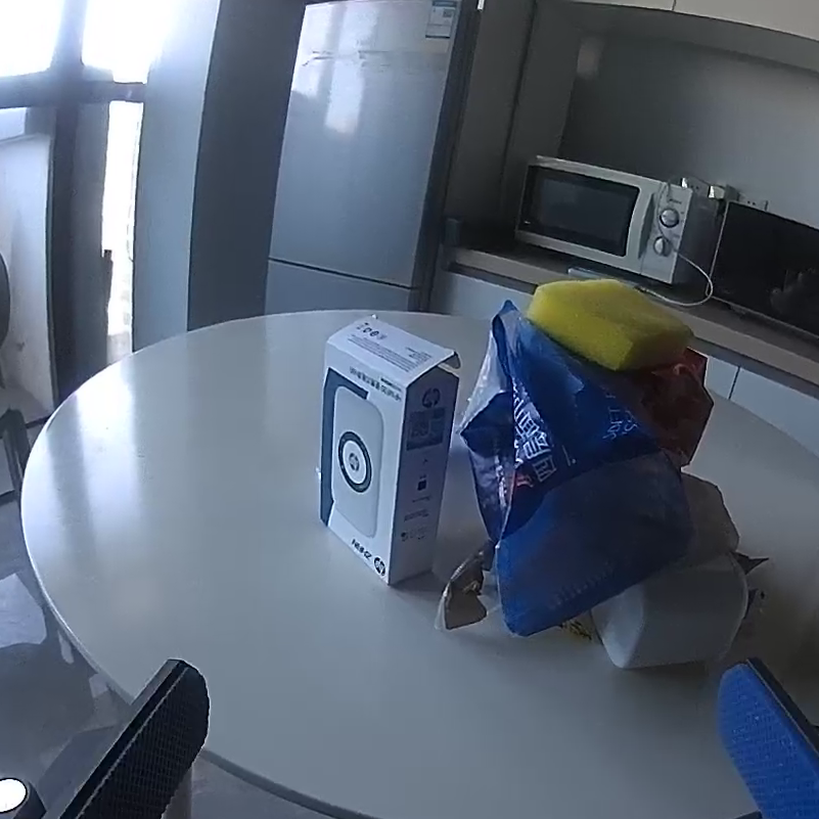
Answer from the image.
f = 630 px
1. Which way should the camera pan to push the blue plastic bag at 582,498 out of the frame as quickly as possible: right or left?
Left
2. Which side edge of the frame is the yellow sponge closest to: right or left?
Right
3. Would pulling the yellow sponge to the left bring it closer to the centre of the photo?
Yes
